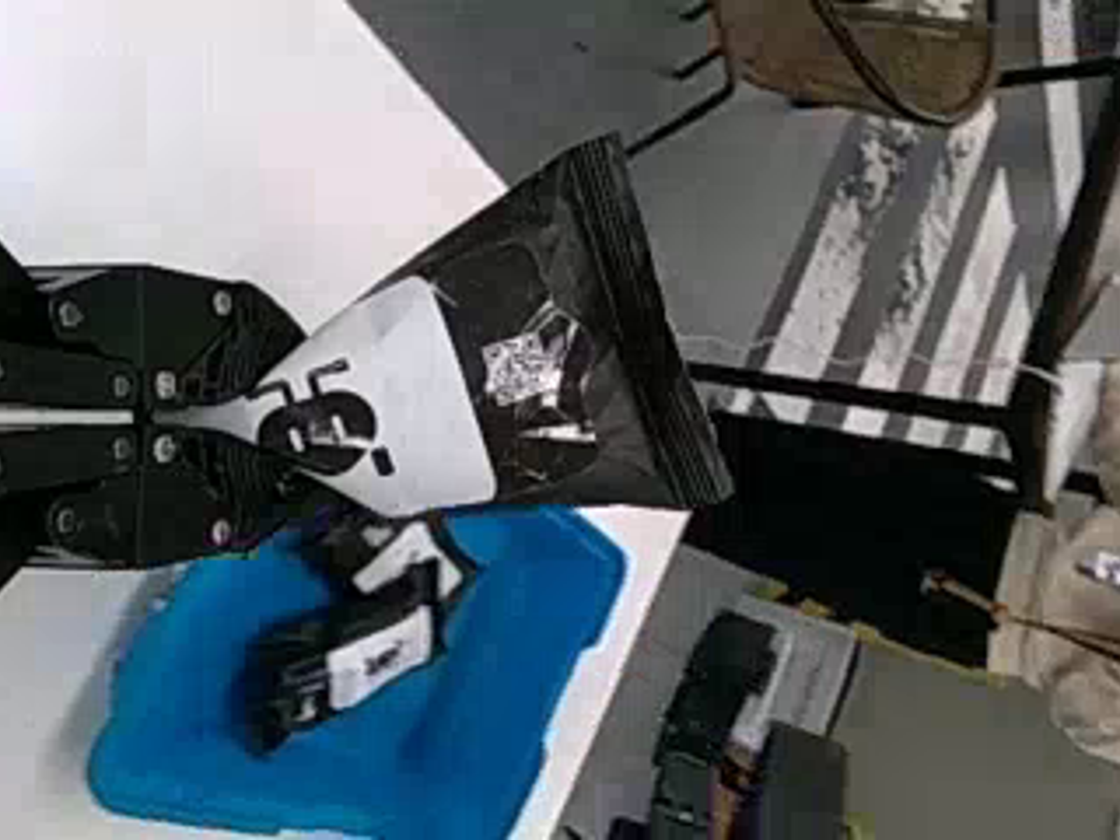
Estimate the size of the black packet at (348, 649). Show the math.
Real span: about 12.6 cm
Edge pixels: (248, 702), (440, 602)
Apparent span = sqrt((440 - 248)^2 + (702 - 602)^2) = 216 px
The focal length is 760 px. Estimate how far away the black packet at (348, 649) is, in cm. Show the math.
Depth = focal length * real span / apparent span = 760 * 12.6 / 216 = 44.3 cm
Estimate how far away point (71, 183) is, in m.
0.351
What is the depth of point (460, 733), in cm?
56.1
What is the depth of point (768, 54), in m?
1.399
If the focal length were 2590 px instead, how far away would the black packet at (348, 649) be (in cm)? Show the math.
Depth = focal length * real span / apparent span = 2590 * 12.6 / 216 = 151.1 cm
